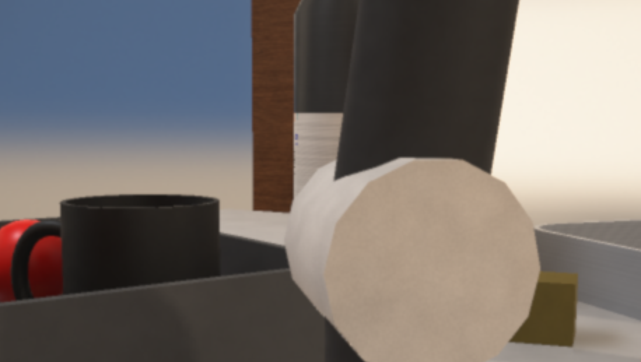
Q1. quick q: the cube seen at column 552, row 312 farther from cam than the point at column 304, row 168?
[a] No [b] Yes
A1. [a]

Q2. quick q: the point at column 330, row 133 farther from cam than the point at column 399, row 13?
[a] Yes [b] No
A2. [a]

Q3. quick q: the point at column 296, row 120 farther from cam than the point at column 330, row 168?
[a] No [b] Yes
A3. [b]

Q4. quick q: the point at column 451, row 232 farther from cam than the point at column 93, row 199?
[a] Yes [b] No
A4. [b]

